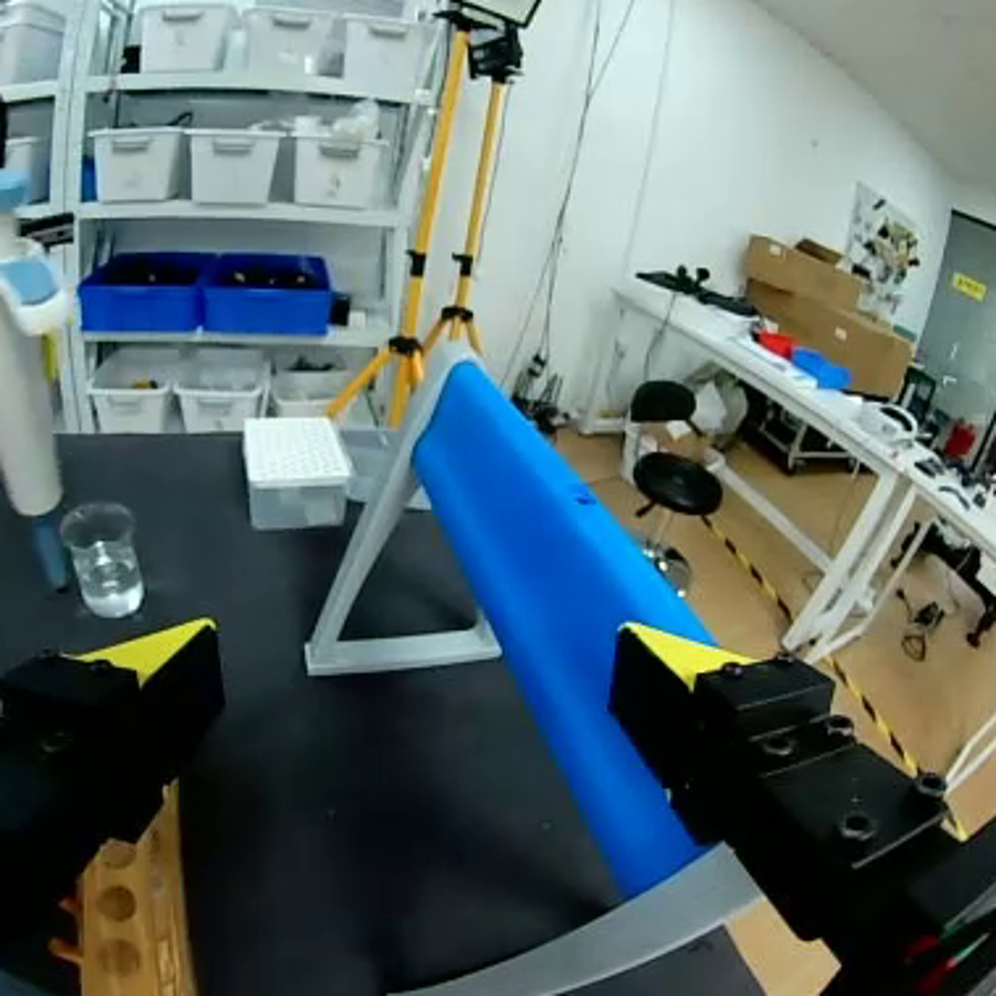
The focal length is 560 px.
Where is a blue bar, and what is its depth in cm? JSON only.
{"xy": [542, 584], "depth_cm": 19.1}
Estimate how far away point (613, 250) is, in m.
2.559
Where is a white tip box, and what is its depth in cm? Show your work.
Position in the image: (298, 466)
Edge pixels: (248, 474), (353, 474)
Size in the image = 353 − 248 = 105 px
Real size ≈ 10.6 cm
Distance = focal length × real size ÷ size in the image = 560 × 10.6 ÷ 105 = 56.5 cm
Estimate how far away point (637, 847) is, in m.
0.117
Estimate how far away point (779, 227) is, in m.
2.742
